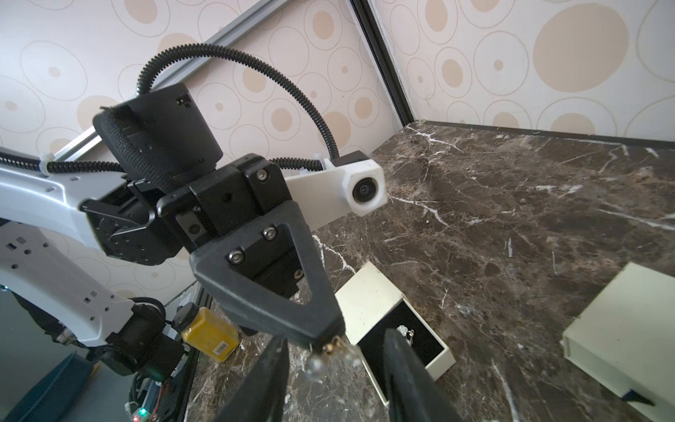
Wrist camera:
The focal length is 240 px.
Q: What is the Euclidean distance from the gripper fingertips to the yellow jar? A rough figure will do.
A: 0.38 m.
